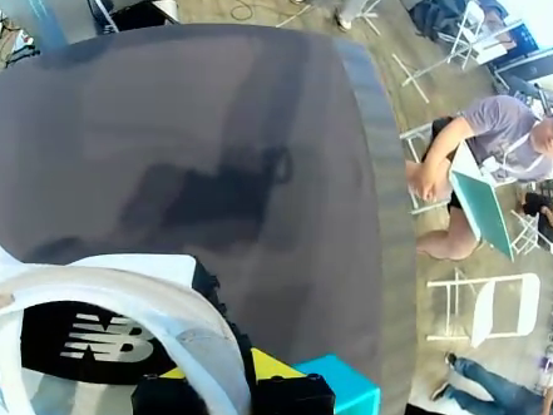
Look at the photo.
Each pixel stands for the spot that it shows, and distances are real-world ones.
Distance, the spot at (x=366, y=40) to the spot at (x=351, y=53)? 157.7 centimeters
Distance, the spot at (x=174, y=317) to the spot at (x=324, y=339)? 41.2 centimeters
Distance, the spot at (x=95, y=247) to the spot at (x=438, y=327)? 214.7 centimeters
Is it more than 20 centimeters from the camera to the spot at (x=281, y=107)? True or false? true
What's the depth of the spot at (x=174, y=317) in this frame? 7.4 centimeters
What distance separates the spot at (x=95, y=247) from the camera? 31.1 centimeters
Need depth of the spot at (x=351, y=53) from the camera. 53.5 centimeters
